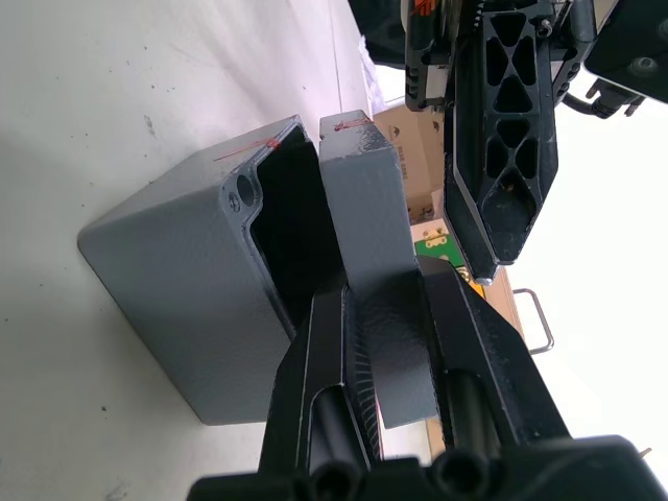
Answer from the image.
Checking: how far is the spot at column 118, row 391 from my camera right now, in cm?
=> 10.4 cm
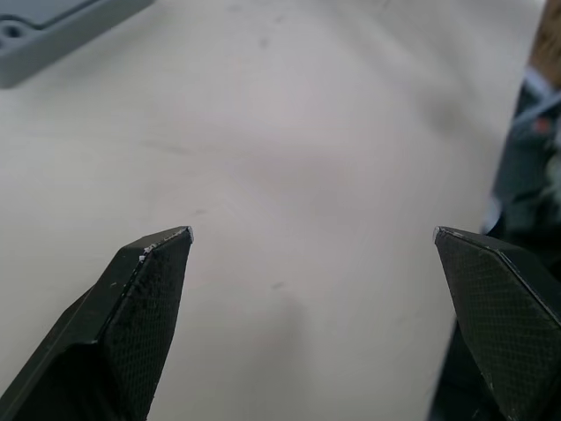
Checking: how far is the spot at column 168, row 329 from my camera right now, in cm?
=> 8.0 cm
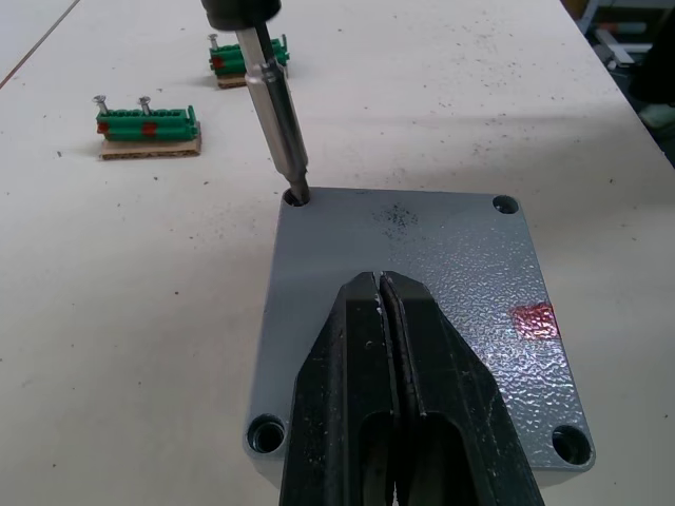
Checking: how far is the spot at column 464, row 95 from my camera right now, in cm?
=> 25.3 cm
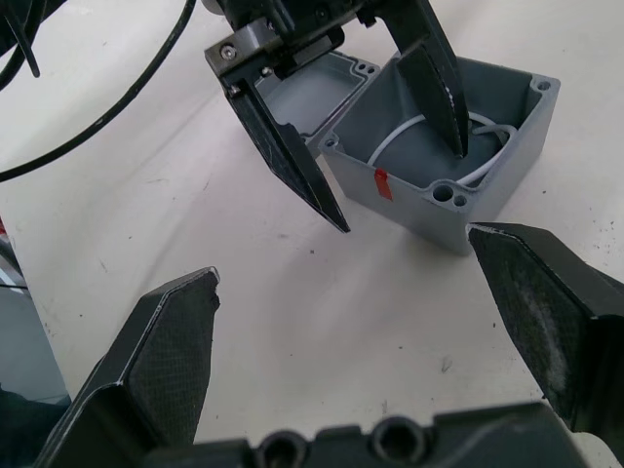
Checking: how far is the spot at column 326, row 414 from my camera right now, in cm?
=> 15.1 cm
